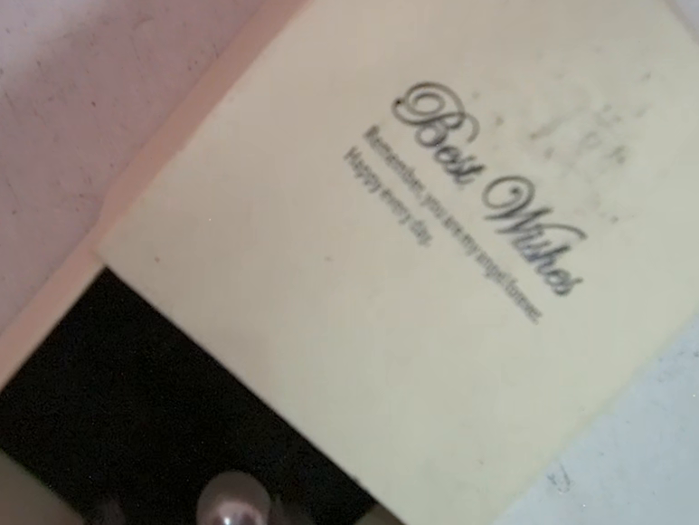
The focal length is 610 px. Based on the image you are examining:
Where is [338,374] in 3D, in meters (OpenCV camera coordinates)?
(-0.003, 0.016, 0.101)

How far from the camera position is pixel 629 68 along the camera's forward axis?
10.1 centimetres

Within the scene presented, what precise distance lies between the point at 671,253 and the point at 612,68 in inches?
1.21

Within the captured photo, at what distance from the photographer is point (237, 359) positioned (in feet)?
0.310

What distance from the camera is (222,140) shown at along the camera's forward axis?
0.085 m

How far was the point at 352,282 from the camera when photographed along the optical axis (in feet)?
0.319

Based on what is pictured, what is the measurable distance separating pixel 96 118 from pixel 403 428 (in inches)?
2.89

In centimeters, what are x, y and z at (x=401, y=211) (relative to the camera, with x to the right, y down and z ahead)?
(0.7, -0.8, 9.7)

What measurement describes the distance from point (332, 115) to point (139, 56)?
4.1 cm

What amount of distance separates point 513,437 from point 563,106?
52 mm

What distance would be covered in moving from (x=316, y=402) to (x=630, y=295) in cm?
5.3

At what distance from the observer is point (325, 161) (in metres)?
0.091

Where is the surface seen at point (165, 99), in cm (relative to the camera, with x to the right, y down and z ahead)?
(-3.4, -2.9, 10.7)

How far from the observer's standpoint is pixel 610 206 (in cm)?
10.8

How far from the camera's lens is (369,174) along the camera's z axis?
9.4cm

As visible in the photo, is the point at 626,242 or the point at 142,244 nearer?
the point at 142,244

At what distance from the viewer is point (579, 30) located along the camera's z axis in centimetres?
9.7

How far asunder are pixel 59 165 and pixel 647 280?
0.333 ft

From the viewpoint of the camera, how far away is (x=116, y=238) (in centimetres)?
8.4

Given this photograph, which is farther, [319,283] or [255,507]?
[255,507]
